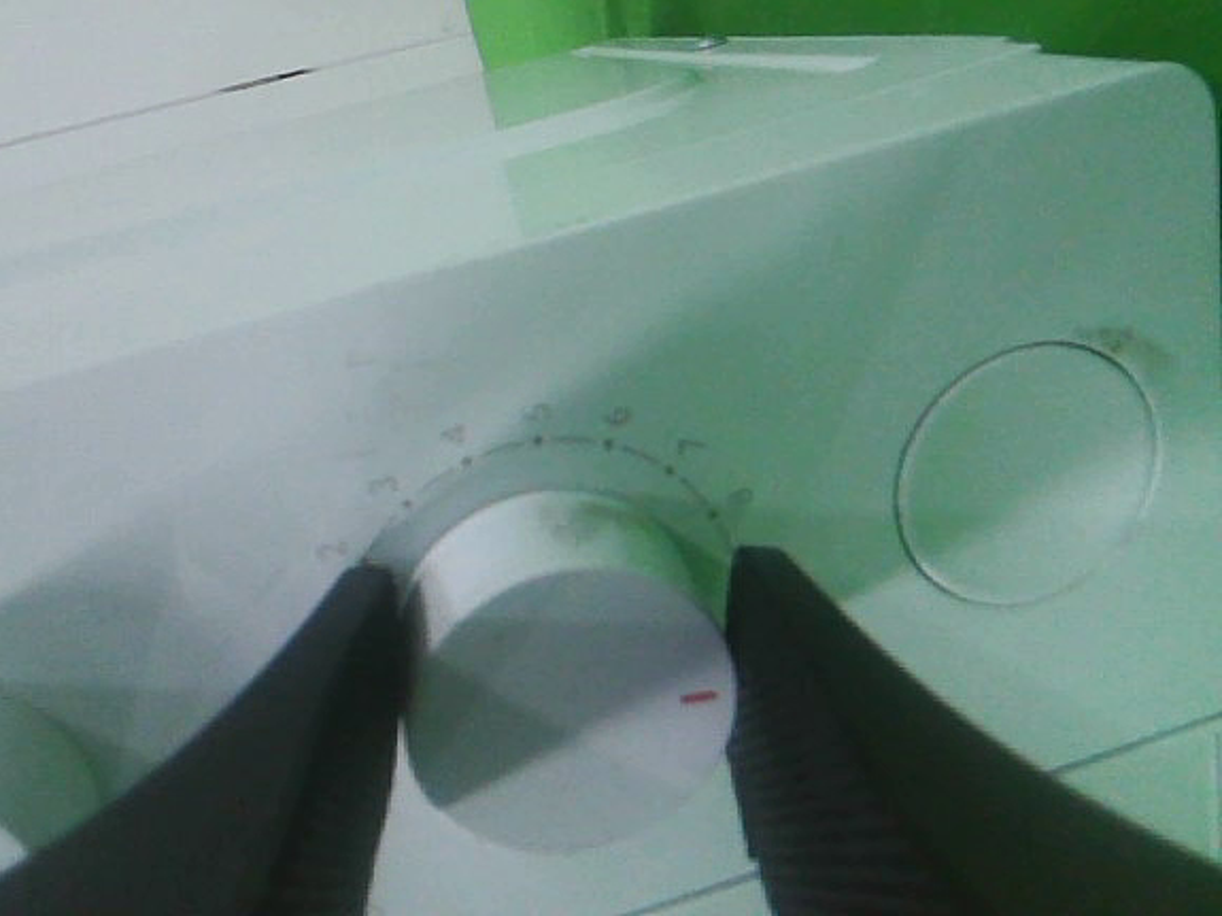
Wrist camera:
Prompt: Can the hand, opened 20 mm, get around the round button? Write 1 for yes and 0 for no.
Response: 0

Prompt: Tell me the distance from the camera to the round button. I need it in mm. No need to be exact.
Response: 130

